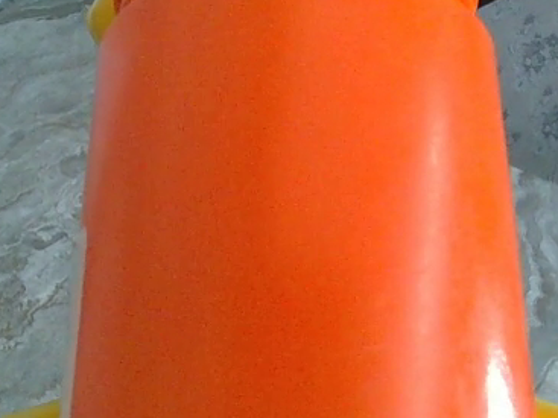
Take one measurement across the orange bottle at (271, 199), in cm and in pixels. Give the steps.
Physical size ≈ 4.8 cm
Endpoints: (87, 199), (510, 199)
Size in the image = 510 - 87 = 423 px
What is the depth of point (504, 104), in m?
0.678
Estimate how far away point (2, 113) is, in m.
0.515
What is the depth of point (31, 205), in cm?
45.4
